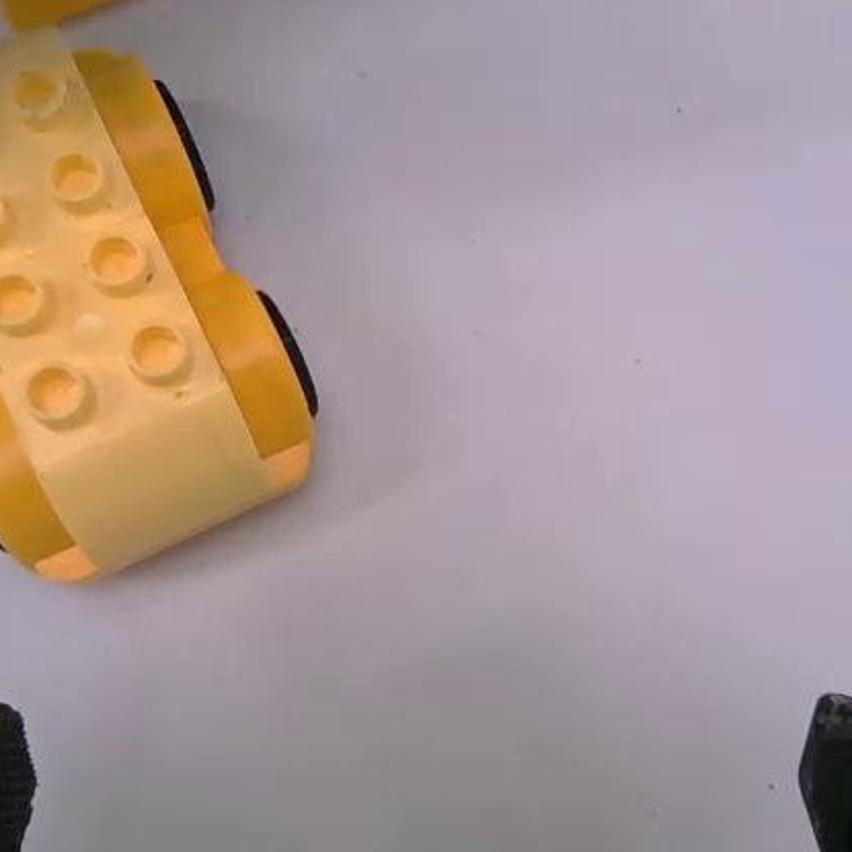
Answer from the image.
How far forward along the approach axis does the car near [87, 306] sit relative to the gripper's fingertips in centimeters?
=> 5.2 centimetres
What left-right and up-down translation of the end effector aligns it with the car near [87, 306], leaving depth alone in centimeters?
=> Left: 5.1 centimetres / up: 3.8 centimetres
